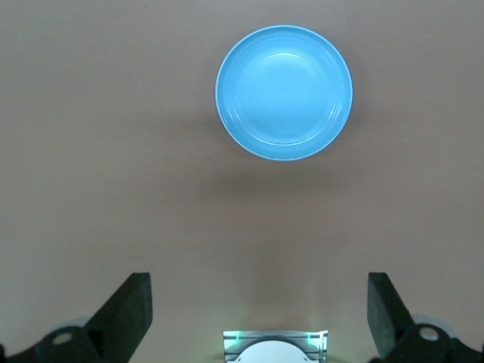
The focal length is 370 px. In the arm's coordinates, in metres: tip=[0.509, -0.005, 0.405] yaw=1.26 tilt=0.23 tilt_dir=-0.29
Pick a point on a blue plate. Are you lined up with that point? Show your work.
Blue plate: at (285, 93)
Going straight down, the gripper lands at: (274, 98)
Error right in the image ≈ 0.016 m
Error up in the image ≈ 0.007 m
Image right, in the arm's axes = (cos(yaw), sin(yaw)) = (cos(1.26), sin(1.26)) = (0.306, 0.952)
Image up, in the arm's axes = (-sin(yaw), cos(yaw)) = (-0.952, 0.306)
Move = error right × image right + error up × image up = 0.016 × (0.306, 0.952) + 0.007 × (-0.952, 0.306) = (-0.002, 0.017) m
Goal = tip + move = (0.509, -0.005) + (-0.002, 0.017) = (0.507, 0.012) m
Length of the move = √((-0.002)² + 0.017²) = 0.017 m
Lined up (within 0.02 m)? 0.017 < 0.02, so yes
